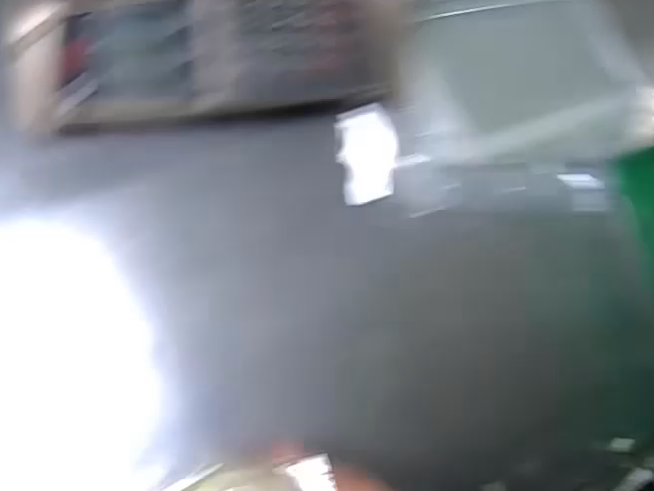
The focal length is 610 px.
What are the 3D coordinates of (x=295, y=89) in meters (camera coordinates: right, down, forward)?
(-0.026, -0.136, 0.517)

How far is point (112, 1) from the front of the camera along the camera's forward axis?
459 millimetres

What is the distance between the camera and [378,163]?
22.09 inches

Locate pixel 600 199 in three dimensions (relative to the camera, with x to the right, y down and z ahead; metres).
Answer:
(0.292, -0.059, 0.611)

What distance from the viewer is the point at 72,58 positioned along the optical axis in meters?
0.464

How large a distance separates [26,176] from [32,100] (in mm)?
70

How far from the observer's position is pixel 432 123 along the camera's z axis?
1.954ft

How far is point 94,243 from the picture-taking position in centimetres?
51.2

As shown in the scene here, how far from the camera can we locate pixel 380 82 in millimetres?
547

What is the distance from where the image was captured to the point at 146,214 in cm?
51.8

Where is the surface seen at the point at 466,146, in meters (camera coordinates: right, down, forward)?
(0.139, -0.103, 0.601)

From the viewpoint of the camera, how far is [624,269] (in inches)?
24.21

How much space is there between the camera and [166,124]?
0.509 meters
